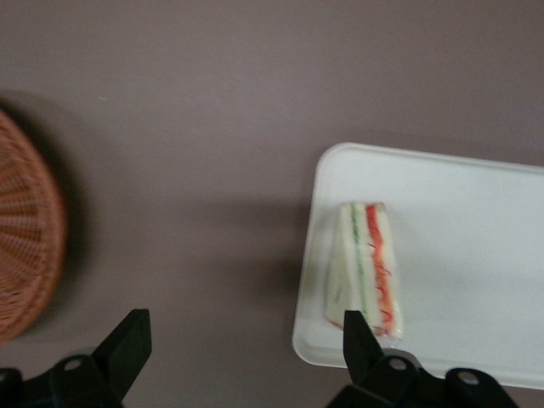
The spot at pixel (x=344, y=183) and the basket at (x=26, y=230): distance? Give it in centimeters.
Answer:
35.9cm
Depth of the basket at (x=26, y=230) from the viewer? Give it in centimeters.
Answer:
36.7cm
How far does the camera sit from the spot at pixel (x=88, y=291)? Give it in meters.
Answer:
0.391m
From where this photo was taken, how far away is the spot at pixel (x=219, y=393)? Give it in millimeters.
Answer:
417mm
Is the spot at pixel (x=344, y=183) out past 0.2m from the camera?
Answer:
yep
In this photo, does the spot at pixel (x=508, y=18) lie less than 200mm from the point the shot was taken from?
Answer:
nope
